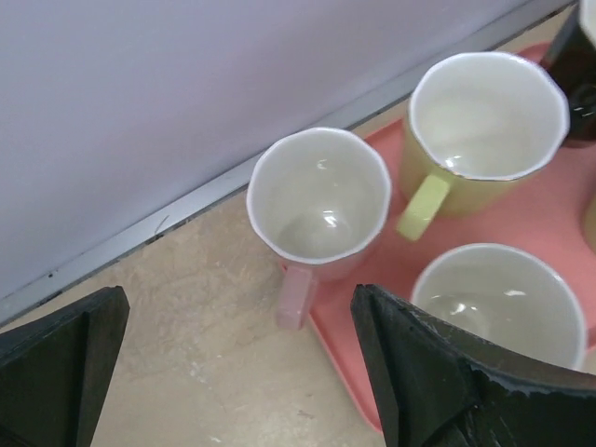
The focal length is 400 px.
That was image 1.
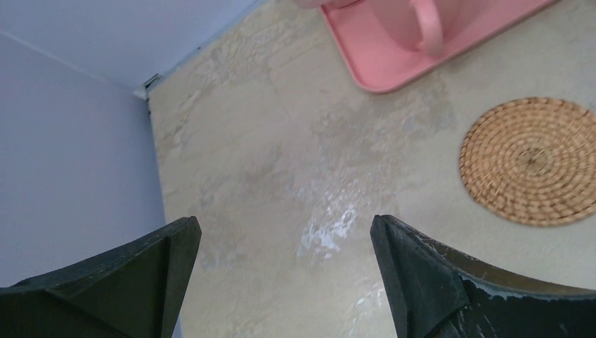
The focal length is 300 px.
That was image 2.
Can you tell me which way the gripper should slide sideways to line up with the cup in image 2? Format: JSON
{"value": "right"}
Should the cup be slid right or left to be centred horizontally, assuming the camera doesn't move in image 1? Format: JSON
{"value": "left"}
